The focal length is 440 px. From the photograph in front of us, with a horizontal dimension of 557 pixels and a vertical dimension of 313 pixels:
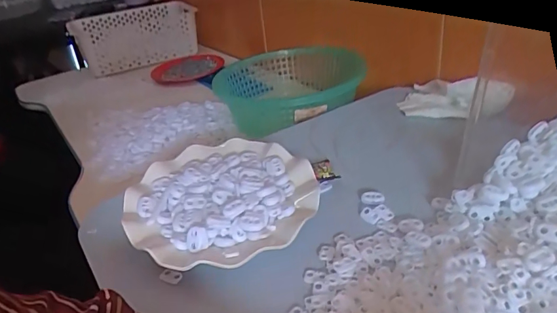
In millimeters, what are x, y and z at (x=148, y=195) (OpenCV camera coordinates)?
(-125, 38, 425)

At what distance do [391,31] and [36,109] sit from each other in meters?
0.893

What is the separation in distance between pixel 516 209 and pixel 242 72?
52.0 cm

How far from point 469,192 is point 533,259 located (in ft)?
0.287

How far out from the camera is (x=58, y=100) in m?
0.934

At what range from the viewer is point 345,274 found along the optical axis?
0.343 metres

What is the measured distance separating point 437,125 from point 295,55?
11.70 inches

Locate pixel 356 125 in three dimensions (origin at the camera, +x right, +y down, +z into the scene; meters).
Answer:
(0.098, -0.039, 0.549)

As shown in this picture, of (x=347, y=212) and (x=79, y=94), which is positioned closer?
(x=347, y=212)

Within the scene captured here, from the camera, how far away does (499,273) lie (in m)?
0.316

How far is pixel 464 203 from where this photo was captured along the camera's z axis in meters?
0.382

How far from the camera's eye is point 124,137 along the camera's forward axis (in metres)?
0.736

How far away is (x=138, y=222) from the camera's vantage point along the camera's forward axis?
1.298 feet

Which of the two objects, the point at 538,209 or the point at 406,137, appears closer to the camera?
the point at 538,209

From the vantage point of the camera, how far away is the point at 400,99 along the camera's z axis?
58.6 centimetres

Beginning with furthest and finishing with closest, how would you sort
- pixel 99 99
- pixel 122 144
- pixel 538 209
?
pixel 99 99 > pixel 122 144 > pixel 538 209

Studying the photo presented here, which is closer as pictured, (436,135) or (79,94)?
(436,135)

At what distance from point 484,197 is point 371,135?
0.184 meters

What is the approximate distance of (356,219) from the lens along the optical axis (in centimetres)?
40.3

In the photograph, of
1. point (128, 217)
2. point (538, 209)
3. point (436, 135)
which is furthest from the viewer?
point (436, 135)

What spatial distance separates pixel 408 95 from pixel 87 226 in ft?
1.385

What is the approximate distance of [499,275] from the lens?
0.315 m

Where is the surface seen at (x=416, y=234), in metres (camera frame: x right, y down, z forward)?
(0.116, 0.065, 0.371)
